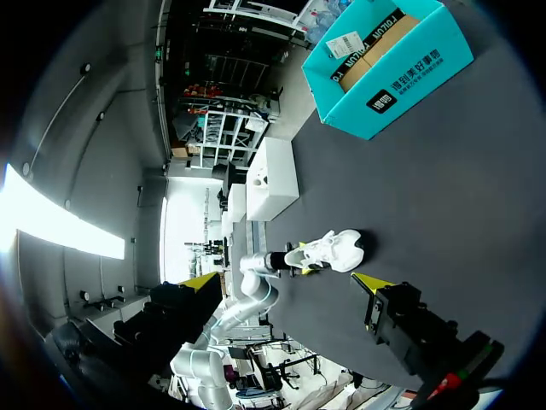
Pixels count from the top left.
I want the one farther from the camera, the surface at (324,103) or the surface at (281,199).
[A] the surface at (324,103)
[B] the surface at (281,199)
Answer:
B
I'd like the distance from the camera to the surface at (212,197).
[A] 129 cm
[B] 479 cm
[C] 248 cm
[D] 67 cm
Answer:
B
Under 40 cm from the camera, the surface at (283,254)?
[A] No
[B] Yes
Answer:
A
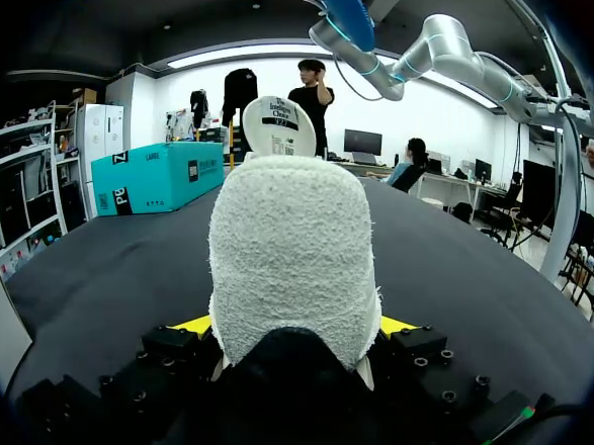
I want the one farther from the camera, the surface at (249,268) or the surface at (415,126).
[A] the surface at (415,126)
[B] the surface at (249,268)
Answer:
A
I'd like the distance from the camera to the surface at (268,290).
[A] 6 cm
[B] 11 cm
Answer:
A
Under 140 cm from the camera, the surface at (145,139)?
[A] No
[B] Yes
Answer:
A
